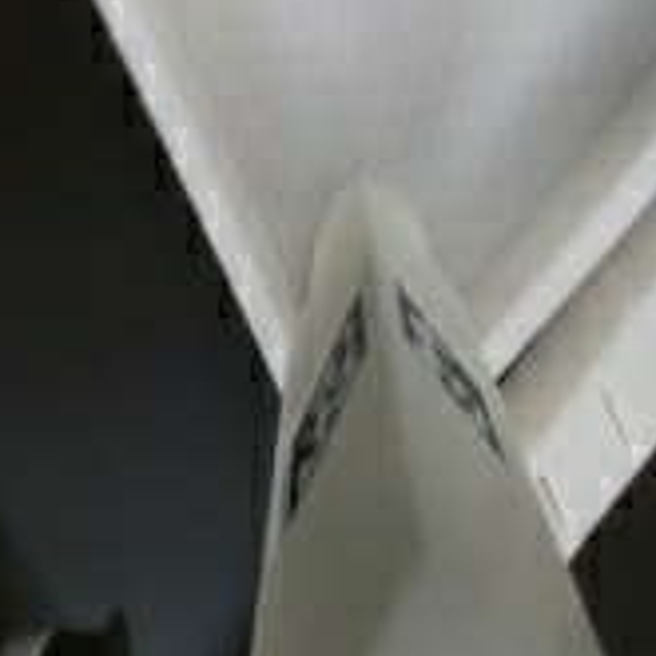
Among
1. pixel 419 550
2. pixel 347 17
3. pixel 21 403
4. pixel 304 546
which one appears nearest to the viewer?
pixel 419 550

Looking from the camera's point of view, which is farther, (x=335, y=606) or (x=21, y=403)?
(x=21, y=403)

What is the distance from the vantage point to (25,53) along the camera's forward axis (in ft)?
0.583

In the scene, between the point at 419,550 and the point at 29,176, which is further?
the point at 29,176

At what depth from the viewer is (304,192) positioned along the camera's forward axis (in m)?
0.182

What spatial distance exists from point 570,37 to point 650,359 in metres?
0.054

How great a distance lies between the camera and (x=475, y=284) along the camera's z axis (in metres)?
0.185

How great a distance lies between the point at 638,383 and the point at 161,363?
0.442 ft

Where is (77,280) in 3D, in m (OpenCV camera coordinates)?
(-0.073, -0.008, 0.188)

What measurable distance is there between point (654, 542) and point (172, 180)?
0.534ft

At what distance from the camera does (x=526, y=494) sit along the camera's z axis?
0.302ft

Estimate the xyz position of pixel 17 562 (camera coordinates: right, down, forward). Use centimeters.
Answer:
(-9.8, 4.2, 20.4)

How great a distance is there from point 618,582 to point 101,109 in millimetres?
179

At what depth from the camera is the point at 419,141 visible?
0.586 ft

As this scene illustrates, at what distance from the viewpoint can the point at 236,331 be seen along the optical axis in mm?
190

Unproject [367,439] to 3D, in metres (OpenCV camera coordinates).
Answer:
(0.005, 0.008, 0.075)

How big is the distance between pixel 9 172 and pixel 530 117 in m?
0.148

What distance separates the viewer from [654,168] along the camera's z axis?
6.02 inches

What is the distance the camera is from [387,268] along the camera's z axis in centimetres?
10.8

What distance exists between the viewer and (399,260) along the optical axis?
115mm

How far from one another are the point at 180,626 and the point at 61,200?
0.274 ft

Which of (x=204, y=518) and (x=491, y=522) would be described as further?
(x=204, y=518)

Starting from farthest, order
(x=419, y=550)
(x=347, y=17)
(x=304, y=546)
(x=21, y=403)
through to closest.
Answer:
1. (x=21, y=403)
2. (x=347, y=17)
3. (x=304, y=546)
4. (x=419, y=550)
